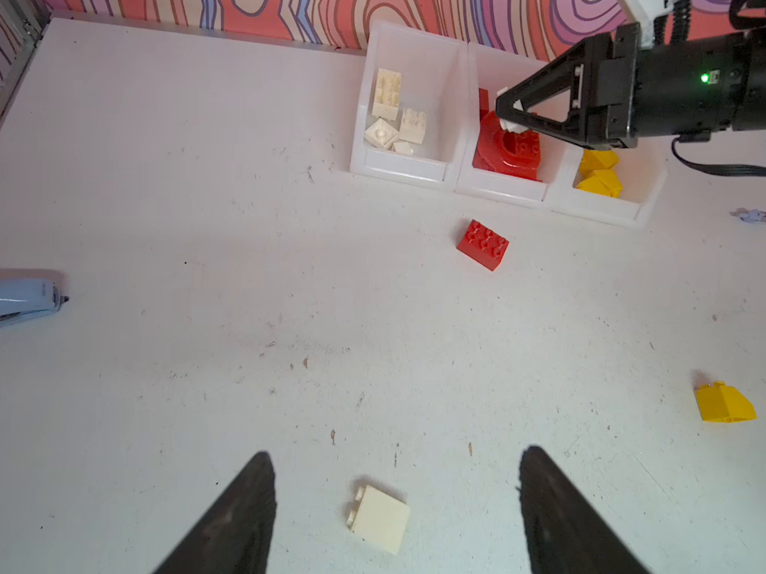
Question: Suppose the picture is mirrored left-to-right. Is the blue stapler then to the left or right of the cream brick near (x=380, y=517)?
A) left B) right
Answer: B) right

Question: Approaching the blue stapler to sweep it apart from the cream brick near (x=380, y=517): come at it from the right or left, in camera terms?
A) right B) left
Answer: A) right

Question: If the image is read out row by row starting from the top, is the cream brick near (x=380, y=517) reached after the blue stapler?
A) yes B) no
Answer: A) yes

